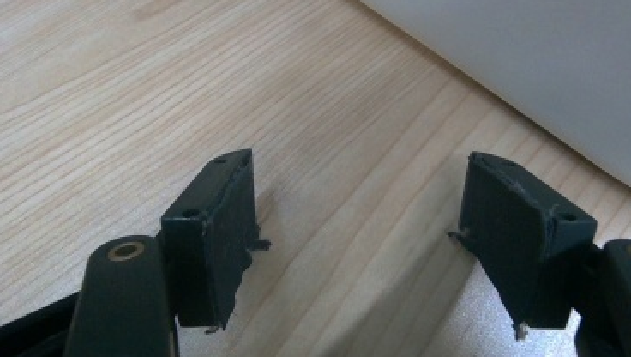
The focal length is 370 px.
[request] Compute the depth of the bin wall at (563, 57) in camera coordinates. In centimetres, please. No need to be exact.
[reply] 9 centimetres
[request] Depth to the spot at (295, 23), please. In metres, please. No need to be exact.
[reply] 0.14 metres
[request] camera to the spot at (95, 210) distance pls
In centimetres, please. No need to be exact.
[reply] 11 centimetres
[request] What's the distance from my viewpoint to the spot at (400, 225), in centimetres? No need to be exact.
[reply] 11 centimetres
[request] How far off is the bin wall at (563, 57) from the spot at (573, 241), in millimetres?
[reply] 52 millimetres
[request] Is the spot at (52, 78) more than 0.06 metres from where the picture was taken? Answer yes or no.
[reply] Yes
